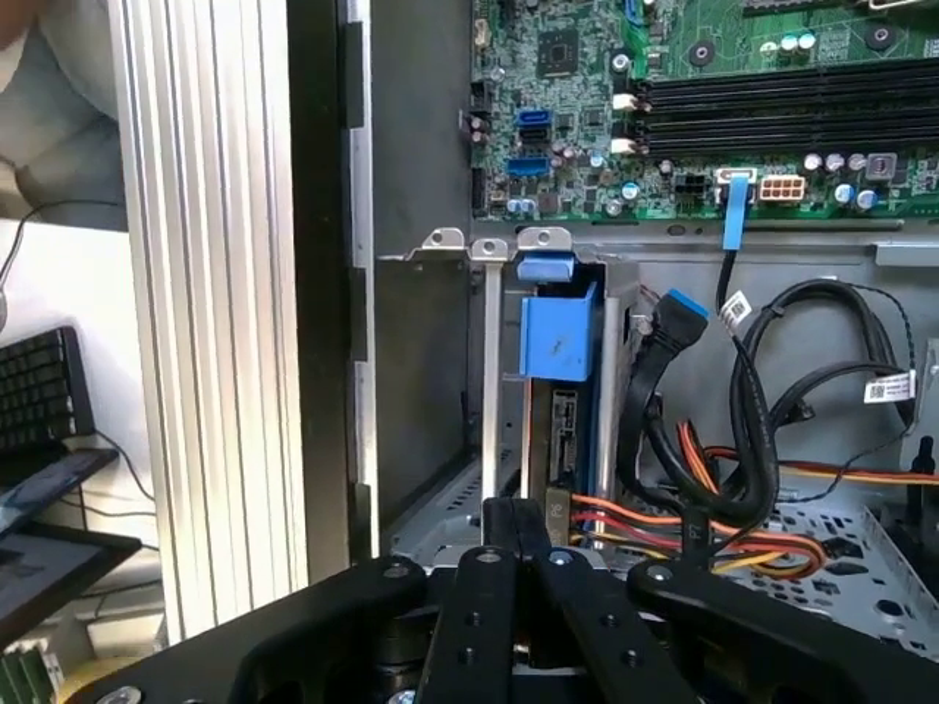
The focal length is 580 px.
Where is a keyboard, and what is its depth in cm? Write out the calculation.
Pixel: (44, 392)
Endpoints: (28, 340), (48, 445)
Apparent span = √((48 − 28)² + (445 − 340)²) = 107 px
Real span ≈ 11.7 cm
Distance from the camera = focal length × real span ÷ apparent span = 580 × 11.7 ÷ 107 = 63.4 cm
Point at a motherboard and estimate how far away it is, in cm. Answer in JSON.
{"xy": [618, 110], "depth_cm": 28.9}
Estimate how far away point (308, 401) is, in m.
0.20
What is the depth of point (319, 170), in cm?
18.9
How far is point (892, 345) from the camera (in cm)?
28.7
